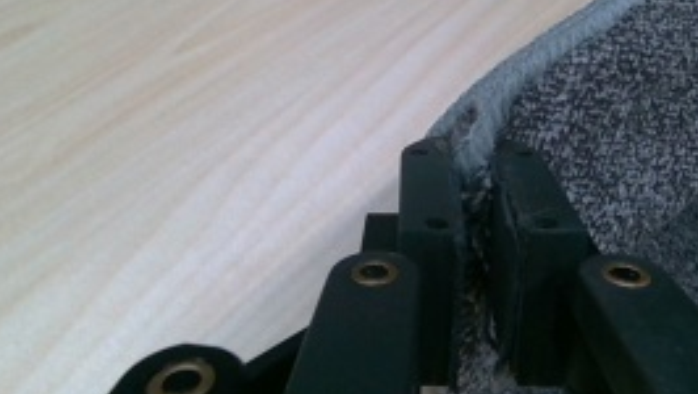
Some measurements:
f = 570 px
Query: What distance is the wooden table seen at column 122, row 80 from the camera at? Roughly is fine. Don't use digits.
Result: twenty-five centimetres
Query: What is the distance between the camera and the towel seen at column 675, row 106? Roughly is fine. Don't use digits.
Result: ten centimetres
